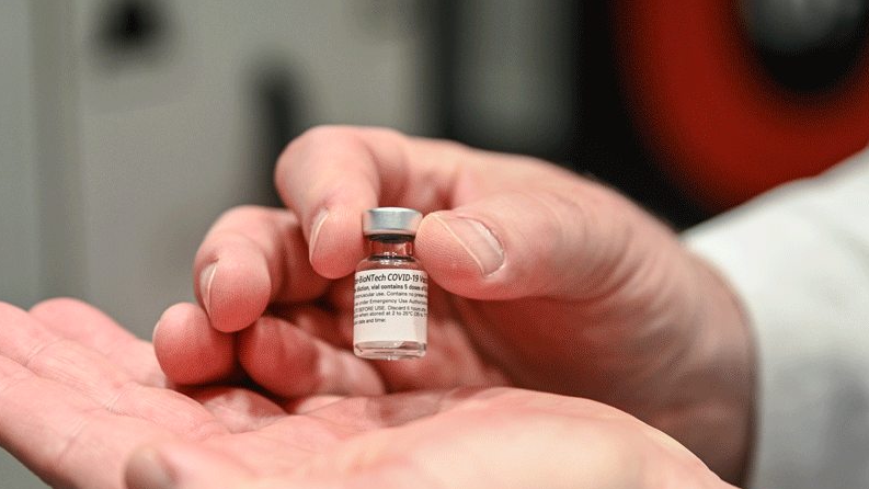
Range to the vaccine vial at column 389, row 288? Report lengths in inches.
Looks like 8.7in.

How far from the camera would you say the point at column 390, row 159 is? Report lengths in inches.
Roughly 11.3in.

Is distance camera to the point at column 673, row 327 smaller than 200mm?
no

